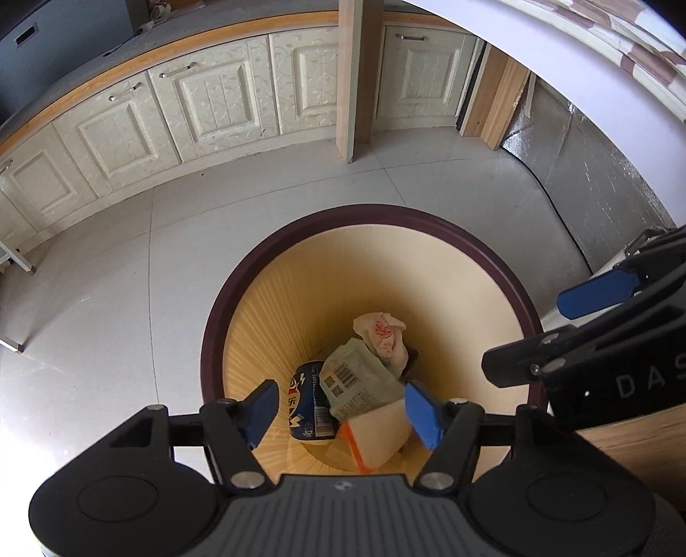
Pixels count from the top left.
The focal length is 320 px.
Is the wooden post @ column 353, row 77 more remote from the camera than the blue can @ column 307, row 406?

yes

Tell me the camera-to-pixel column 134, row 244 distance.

83.6 cm

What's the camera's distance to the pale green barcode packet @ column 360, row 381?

36.0 cm

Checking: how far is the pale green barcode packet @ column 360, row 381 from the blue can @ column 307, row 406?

7.2 cm

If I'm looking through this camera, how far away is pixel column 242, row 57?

64.1 cm

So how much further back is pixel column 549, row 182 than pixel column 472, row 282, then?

66.3 cm

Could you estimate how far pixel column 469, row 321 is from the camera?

28.9 cm

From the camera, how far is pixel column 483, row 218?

90.5 cm

